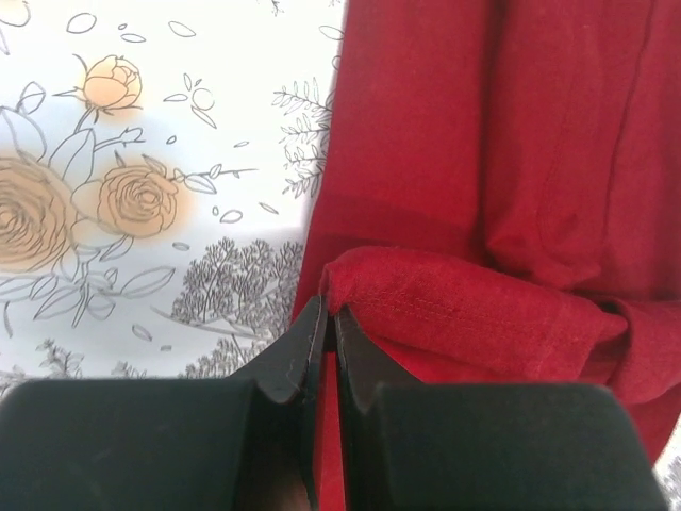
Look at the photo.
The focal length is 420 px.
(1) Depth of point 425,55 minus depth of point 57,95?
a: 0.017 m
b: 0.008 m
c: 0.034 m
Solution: c
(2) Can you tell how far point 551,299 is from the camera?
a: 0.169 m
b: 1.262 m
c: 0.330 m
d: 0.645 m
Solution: a
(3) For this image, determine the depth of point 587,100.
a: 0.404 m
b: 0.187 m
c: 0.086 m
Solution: b
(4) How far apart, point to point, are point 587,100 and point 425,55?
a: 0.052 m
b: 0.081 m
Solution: b
